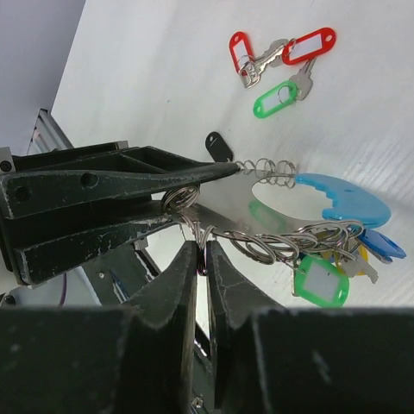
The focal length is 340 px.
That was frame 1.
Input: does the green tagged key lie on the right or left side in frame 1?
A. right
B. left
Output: A
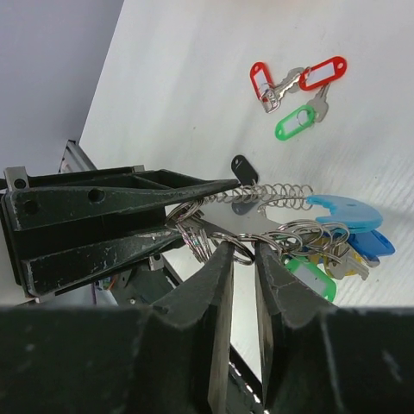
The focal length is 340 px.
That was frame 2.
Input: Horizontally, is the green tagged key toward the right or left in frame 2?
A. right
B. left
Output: A
